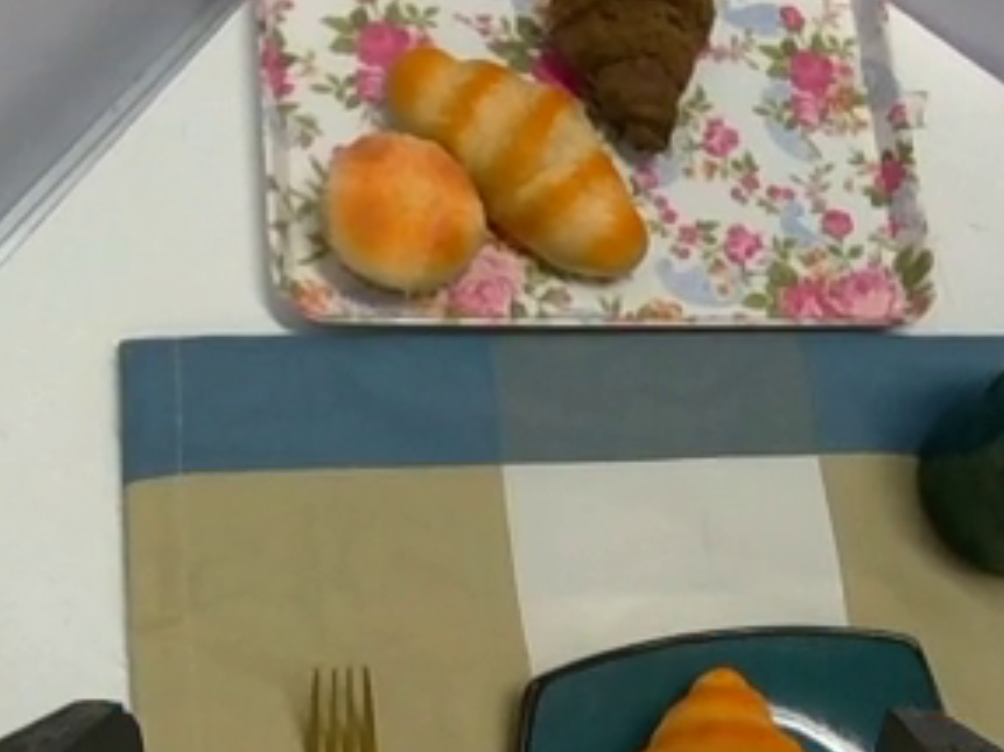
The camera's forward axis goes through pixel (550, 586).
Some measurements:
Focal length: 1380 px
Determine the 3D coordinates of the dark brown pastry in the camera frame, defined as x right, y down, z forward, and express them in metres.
(0.033, -0.245, 0.584)
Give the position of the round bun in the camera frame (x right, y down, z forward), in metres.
(-0.058, -0.150, 0.544)
